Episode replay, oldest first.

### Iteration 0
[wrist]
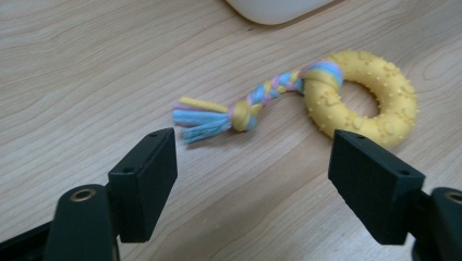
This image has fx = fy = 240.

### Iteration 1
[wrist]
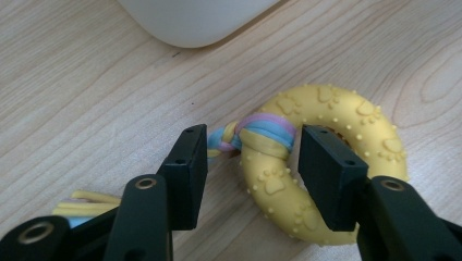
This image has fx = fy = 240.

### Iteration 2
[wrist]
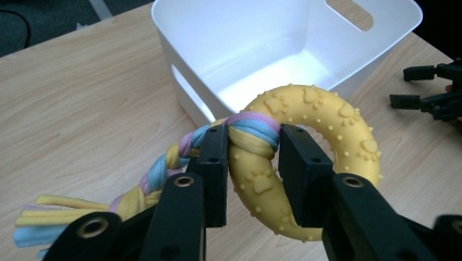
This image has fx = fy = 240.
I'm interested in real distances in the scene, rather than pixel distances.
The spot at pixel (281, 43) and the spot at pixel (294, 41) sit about 24 mm from each other.
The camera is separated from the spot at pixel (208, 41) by 328 mm.
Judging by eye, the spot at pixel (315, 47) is 399 mm from the camera.
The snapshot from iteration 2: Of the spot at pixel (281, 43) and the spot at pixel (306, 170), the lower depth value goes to the spot at pixel (306, 170).
